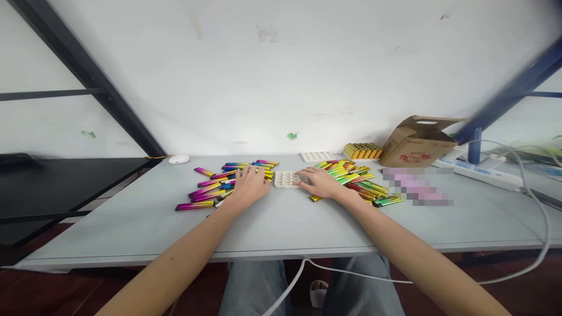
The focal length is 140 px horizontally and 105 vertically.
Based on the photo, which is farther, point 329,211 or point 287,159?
point 287,159

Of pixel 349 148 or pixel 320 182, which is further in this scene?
pixel 349 148

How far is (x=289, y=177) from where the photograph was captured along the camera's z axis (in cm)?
42.4

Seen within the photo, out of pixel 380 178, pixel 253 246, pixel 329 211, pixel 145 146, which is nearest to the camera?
pixel 253 246

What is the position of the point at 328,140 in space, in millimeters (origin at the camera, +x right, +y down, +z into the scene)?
(170, -92, 535)

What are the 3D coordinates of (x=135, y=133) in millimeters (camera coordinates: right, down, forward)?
(-490, -111, 462)

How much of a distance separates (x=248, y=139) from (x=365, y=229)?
1.592ft

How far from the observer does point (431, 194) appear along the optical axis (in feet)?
1.212

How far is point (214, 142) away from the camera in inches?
21.03

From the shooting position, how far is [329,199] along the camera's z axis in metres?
0.348

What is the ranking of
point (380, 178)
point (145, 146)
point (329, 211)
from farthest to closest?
point (145, 146) → point (380, 178) → point (329, 211)

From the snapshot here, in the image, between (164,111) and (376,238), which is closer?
(376,238)

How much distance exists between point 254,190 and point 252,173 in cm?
6.3

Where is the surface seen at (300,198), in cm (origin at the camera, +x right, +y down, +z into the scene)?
(4.3, 13.3, 35.2)

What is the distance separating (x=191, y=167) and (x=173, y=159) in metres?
0.094

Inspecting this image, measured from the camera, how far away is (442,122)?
410 mm

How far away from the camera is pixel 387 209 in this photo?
0.338 m

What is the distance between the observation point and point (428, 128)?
0.431m

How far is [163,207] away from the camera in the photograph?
0.334 metres

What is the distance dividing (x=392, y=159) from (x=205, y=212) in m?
0.593

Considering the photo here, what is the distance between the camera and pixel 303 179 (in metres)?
0.421

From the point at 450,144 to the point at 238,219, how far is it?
60.3cm

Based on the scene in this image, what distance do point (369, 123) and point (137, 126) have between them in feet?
2.536
